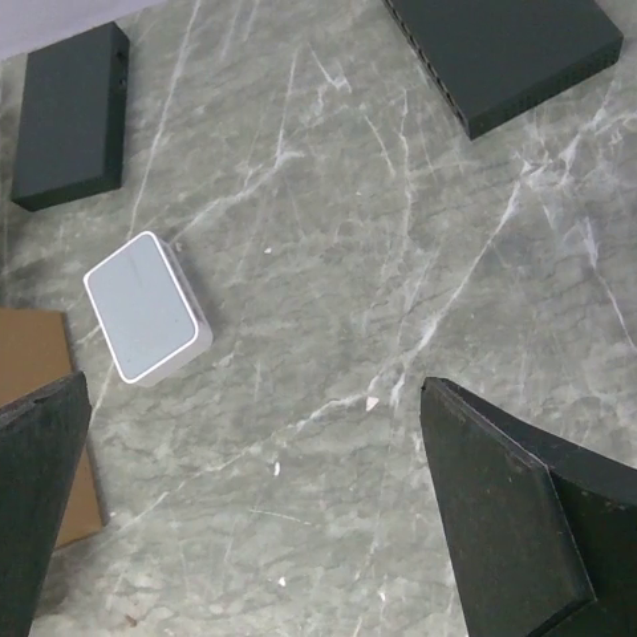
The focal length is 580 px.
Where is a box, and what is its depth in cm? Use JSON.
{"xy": [155, 328], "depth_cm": 41.1}
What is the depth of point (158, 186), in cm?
47.6
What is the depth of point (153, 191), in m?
0.477
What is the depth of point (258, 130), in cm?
45.3
